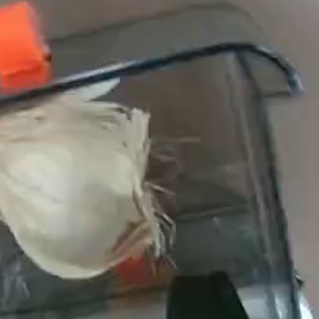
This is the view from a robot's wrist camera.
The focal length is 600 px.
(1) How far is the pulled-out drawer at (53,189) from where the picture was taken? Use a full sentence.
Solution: The z-distance from the camera to the pulled-out drawer at (53,189) is 7.3 inches.
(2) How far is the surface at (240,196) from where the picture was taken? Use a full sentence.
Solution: The z-distance from the camera to the surface at (240,196) is 10.7 inches.
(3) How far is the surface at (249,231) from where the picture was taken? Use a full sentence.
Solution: The z-distance from the camera to the surface at (249,231) is 10.2 inches.
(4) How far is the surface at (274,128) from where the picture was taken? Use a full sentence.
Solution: The z-distance from the camera to the surface at (274,128) is 10.0 inches.
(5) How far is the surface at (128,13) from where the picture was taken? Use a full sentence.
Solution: The z-distance from the camera to the surface at (128,13) is 8.9 inches.
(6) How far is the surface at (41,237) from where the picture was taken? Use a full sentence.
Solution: The z-distance from the camera to the surface at (41,237) is 7.5 inches.
